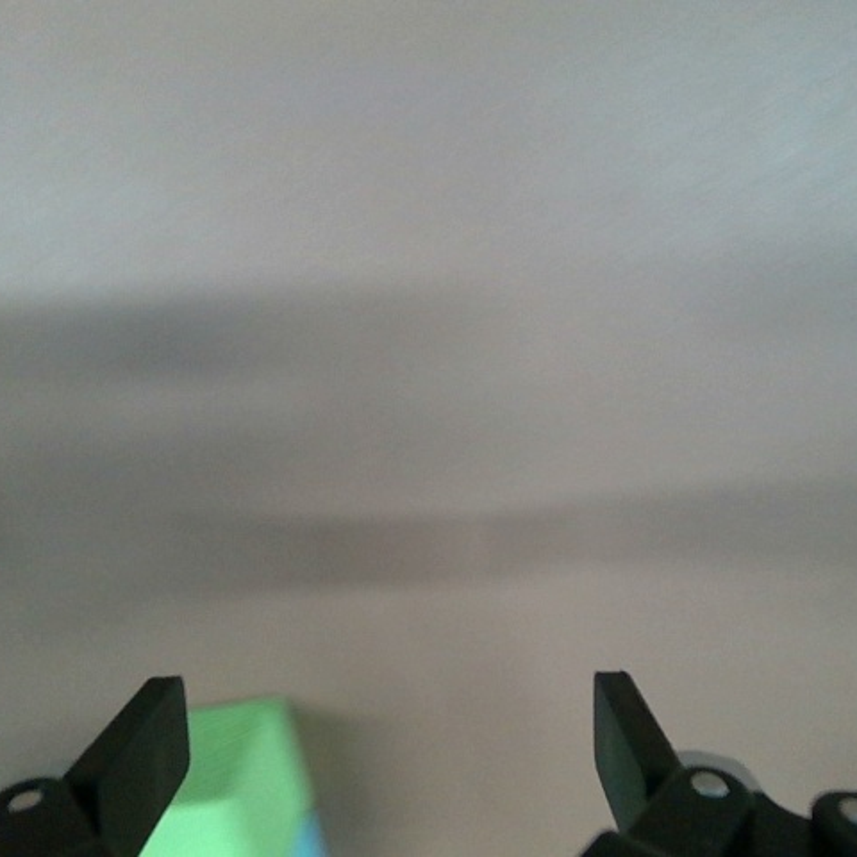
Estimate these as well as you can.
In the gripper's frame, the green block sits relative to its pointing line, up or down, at 3 inches down.
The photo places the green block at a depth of 10 inches.
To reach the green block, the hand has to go left.
